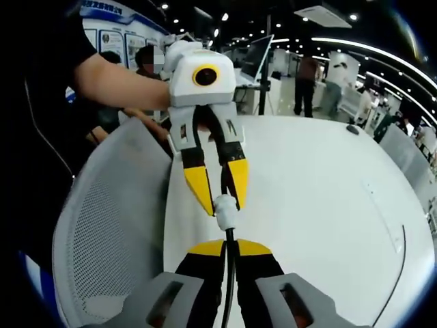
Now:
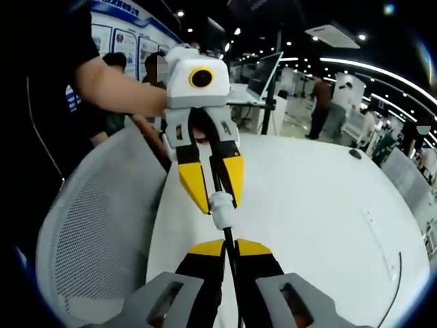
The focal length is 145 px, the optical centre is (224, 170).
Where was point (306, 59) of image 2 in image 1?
[297, 40]
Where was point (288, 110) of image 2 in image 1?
[283, 90]
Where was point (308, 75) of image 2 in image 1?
[300, 55]
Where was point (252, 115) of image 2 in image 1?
[248, 97]
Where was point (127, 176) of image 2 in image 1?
[134, 168]
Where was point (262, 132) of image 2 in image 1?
[259, 113]
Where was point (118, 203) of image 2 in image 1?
[128, 195]
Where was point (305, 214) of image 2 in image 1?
[310, 189]
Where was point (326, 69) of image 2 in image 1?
[319, 48]
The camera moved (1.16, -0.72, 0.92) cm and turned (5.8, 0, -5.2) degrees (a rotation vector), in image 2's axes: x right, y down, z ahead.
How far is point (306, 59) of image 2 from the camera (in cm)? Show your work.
Same point in image 1: (297, 40)
Lens distortion: too large to triangulate
Depth ≈ 347.1 cm
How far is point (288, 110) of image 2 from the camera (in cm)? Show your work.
Same point in image 1: (283, 90)
Lens distortion: too large to triangulate
Depth ≈ 421.9 cm
